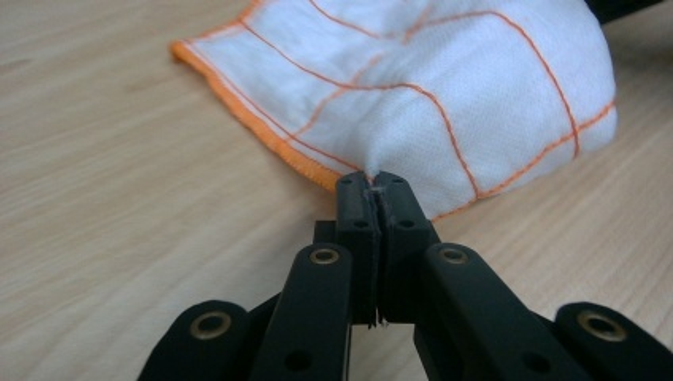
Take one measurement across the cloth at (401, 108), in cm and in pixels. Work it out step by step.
Actual size ≈ 15.0 cm
Opposite edges: (230, 108), (613, 108)
Size in pixels = 613 − 230 = 383 px
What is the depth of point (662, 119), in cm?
16.2
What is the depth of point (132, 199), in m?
0.140
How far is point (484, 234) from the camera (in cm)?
13.2
